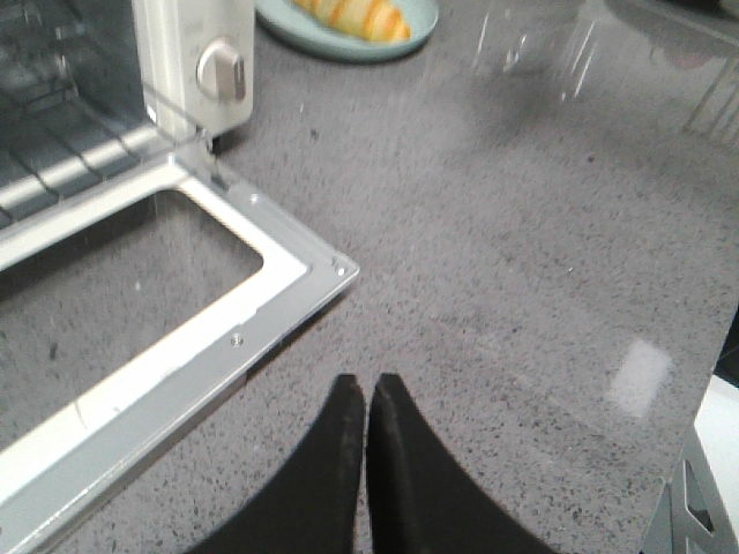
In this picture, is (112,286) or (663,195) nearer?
(112,286)

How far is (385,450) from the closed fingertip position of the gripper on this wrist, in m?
0.03

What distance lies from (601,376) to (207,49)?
1.021ft

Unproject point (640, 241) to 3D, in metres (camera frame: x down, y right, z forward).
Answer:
(-0.009, 0.205, 0.436)

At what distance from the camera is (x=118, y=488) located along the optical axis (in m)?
0.25

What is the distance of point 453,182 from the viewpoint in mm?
454

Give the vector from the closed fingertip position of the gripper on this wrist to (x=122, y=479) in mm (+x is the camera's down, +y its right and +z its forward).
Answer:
(63, -105, 128)

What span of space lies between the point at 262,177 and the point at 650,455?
1.009 feet

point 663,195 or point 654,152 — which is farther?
point 654,152

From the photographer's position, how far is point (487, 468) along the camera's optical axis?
0.29 metres

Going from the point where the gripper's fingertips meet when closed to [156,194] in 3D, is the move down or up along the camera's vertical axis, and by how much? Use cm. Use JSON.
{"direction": "up", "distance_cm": 7.1}

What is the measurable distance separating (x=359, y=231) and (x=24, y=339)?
210 millimetres

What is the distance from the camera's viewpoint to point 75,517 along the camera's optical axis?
0.751 feet

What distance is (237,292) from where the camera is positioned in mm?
306

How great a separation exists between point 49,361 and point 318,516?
0.28 m

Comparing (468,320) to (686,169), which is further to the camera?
(686,169)

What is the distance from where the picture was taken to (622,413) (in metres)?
0.33

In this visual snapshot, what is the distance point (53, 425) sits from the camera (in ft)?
0.80

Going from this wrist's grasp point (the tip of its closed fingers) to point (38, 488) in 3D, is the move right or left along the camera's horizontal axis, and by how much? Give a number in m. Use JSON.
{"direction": "left", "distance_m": 0.130}

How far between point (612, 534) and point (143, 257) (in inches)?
11.87

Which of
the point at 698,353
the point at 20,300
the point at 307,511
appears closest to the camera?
the point at 307,511

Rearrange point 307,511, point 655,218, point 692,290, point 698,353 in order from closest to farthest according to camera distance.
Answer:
point 307,511 < point 698,353 < point 692,290 < point 655,218

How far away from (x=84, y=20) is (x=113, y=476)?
0.940 ft

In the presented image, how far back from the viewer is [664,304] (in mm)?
394

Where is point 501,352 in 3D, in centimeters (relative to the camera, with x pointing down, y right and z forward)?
(6.0, 8.0, 34.6)

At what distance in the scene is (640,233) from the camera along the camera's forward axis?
44.3 centimetres

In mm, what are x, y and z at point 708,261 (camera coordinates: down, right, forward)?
(5, 254, 431)
